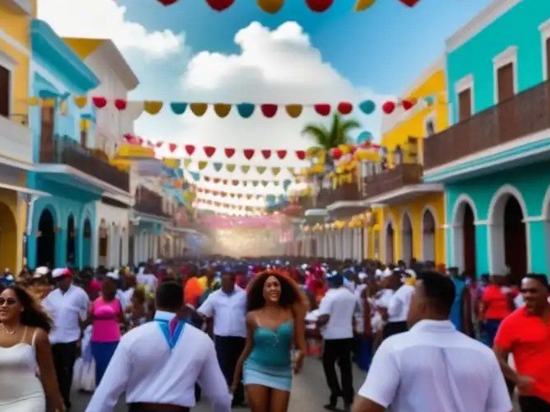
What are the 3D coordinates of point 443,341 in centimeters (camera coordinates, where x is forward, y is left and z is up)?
(309, -67, -54)

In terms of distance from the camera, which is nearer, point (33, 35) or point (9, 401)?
point (9, 401)

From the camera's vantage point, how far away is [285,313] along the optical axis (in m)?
6.38

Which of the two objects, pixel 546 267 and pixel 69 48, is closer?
pixel 546 267

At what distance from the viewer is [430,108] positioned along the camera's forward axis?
24.4 metres

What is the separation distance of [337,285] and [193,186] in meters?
46.0

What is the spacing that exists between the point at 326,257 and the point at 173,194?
17887 mm

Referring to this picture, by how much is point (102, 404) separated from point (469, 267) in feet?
61.1

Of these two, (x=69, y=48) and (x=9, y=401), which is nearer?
(x=9, y=401)

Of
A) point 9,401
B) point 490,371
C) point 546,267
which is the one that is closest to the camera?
point 490,371

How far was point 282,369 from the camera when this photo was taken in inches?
238

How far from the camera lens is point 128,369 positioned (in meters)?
4.06

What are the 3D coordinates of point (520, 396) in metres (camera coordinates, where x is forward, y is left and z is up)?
(5.03, -1.59, -1.24)

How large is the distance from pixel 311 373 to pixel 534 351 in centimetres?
709

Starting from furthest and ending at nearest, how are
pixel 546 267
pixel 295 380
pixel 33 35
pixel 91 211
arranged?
pixel 91 211, pixel 33 35, pixel 546 267, pixel 295 380

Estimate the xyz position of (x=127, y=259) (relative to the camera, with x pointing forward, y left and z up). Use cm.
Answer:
(3805, 734, -266)

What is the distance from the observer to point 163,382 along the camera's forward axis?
4078mm

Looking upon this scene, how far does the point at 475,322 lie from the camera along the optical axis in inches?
600

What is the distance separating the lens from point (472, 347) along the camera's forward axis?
313 cm

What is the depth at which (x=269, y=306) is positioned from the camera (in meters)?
6.42

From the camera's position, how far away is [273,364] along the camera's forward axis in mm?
6022

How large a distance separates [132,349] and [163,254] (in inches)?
2269

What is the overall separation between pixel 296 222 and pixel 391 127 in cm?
3888
